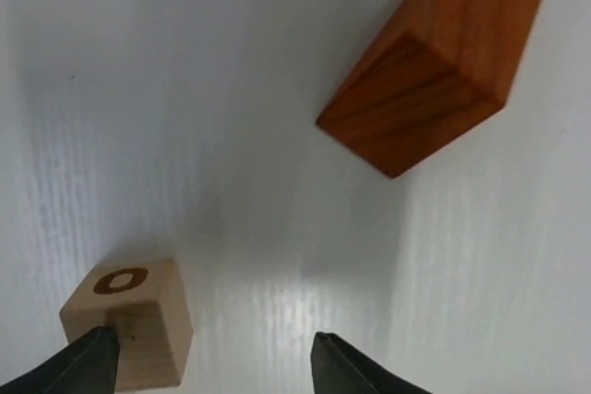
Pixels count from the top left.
Up or down: where is the reddish block located at [433, 53] in the image relative to the tan cube located at [127, 319]?
Up
State whether the gripper appears to the left or right of the reddish block located at [433, 53] in the photo.
Left
If the robot picked up the reddish block located at [433, 53], which horizontal direction would it need to carry it to reach the tan cube located at [127, 319]?
Left
